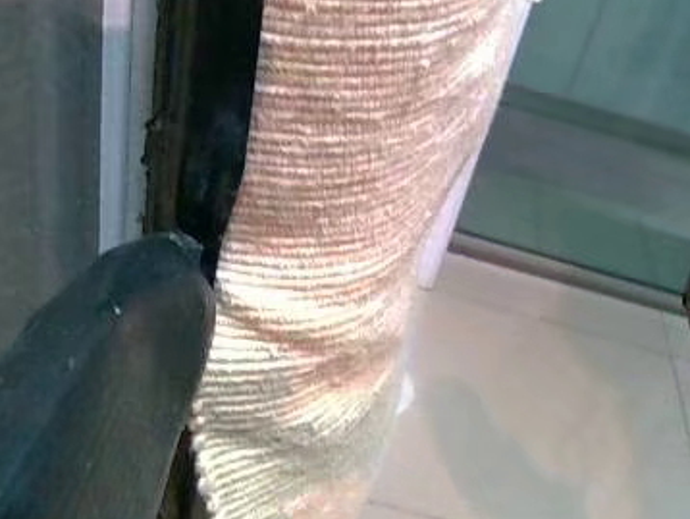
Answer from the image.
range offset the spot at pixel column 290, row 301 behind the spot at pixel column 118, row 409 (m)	0.046
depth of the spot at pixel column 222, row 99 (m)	0.100
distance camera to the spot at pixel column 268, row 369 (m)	0.124
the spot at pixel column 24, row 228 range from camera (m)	0.123
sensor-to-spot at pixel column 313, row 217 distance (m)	0.113
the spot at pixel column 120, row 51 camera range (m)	0.102
